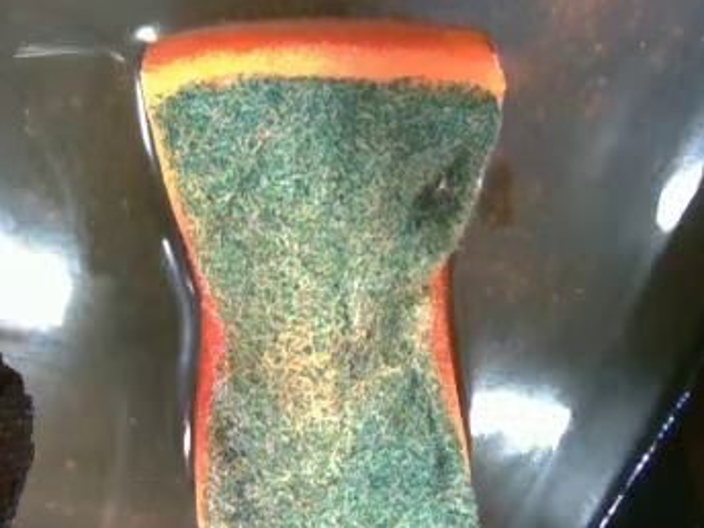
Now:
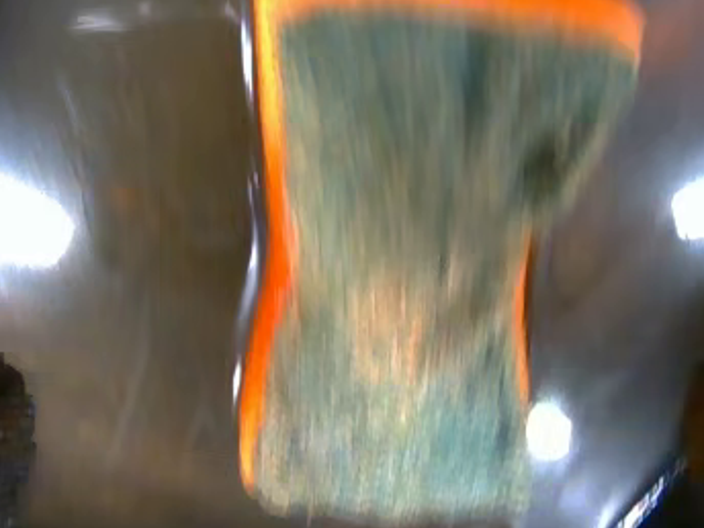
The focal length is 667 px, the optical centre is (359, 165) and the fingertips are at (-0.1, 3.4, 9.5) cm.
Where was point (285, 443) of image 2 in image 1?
[231, 496]
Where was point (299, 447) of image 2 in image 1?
[245, 499]
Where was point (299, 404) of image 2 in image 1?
[239, 457]
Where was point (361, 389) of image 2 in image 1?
[291, 439]
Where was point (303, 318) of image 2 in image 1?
[232, 372]
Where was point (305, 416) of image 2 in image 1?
[246, 468]
